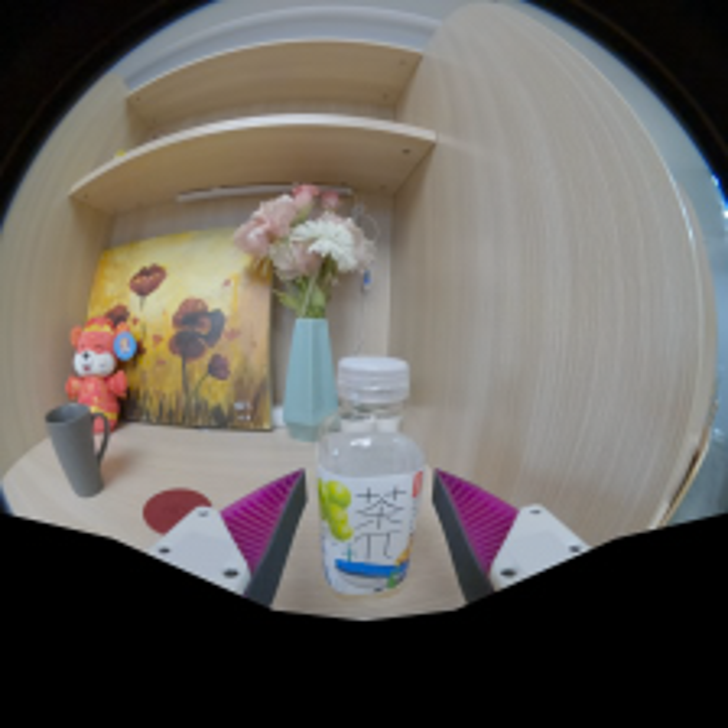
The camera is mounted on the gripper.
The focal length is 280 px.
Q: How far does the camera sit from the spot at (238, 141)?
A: 0.309 m
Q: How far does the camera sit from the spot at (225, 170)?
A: 0.404 m
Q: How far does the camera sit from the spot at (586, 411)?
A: 0.138 m
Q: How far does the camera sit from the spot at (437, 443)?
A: 0.369 m
